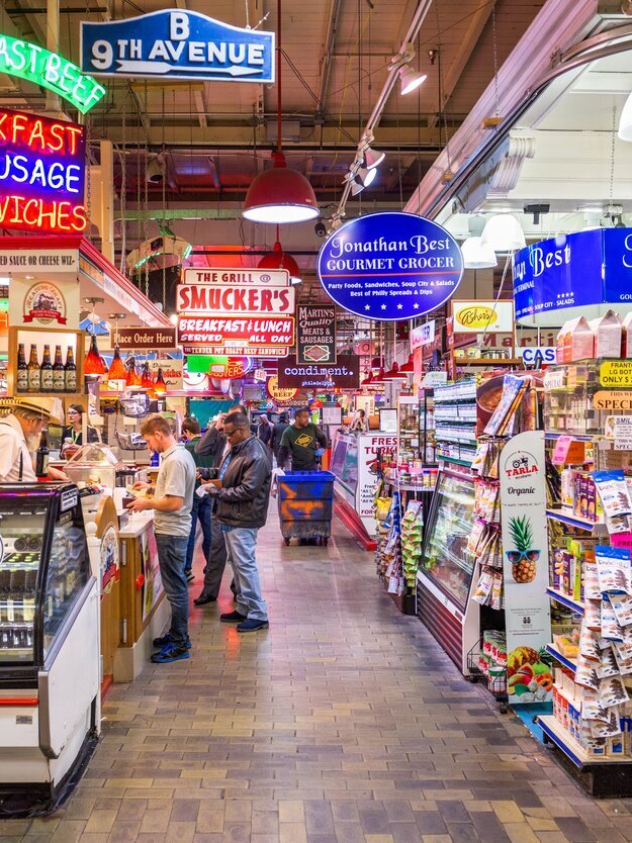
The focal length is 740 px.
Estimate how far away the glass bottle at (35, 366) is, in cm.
597.3
